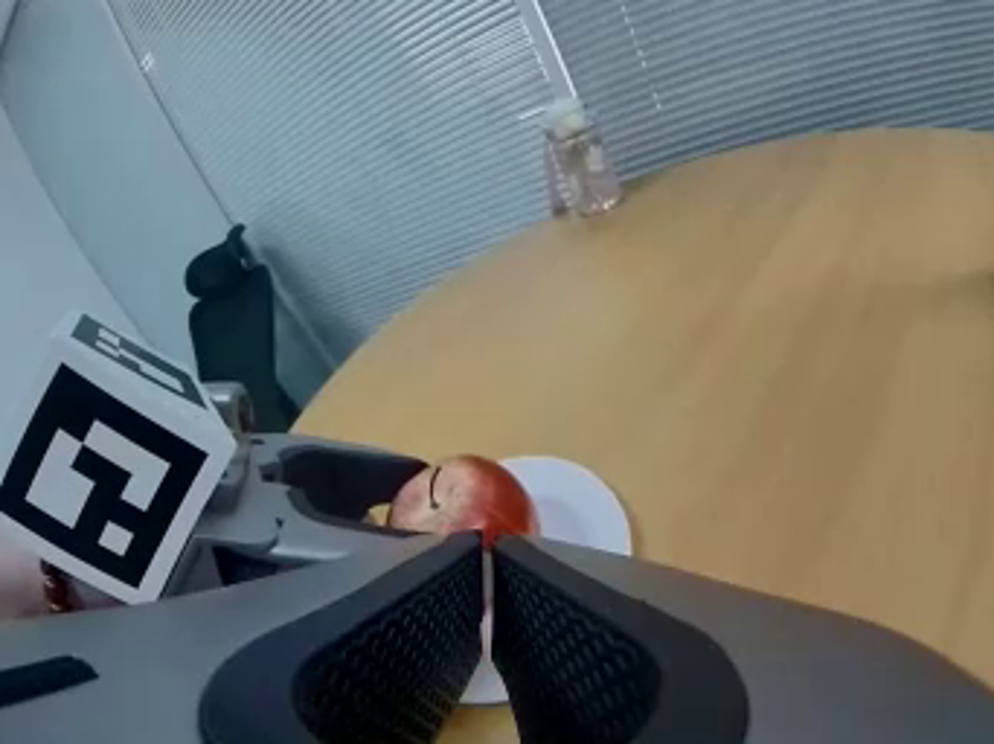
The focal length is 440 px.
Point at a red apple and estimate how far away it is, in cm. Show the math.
Location: (469, 492)
Edge pixels: (406, 488), (533, 507)
Span in pixels = sqrt((533 - 406)^2 + (507 - 488)^2) = 128 px
Actual span: about 6.2 cm
Depth = focal length * actual span / span in pixels = 440 * 6.2 / 128 = 21.3 cm
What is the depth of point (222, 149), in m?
1.088
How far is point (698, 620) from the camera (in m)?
0.060
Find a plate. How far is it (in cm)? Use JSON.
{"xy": [574, 498], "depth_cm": 24.1}
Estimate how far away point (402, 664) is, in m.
0.070
